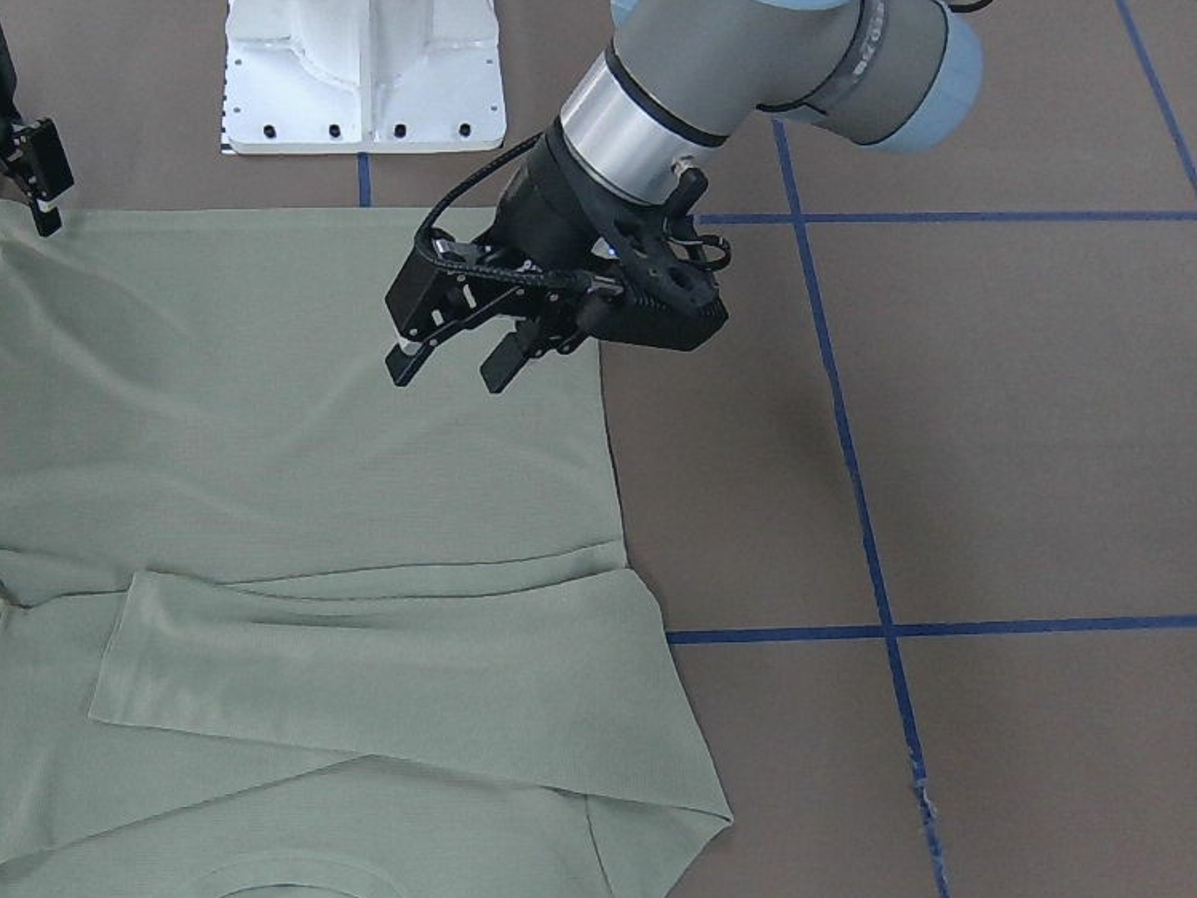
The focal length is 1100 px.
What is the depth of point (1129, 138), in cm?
108.0
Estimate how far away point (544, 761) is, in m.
0.781
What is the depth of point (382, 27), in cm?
98.0
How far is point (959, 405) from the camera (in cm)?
95.1
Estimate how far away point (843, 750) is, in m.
0.815
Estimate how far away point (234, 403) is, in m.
0.913
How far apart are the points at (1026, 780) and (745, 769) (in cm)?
20.8
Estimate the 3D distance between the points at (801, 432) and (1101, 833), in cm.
37.0
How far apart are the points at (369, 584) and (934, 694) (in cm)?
43.8
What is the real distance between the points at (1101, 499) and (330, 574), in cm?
64.2
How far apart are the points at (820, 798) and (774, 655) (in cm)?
10.9
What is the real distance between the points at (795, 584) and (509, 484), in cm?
23.9
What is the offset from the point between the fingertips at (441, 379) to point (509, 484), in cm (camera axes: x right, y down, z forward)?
5.3, 6.3, 19.7
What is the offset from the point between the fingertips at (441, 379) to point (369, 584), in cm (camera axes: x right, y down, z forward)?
-5.6, 13.9, 15.5
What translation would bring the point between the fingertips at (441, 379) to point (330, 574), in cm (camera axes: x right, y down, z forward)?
-8.7, 13.2, 16.0
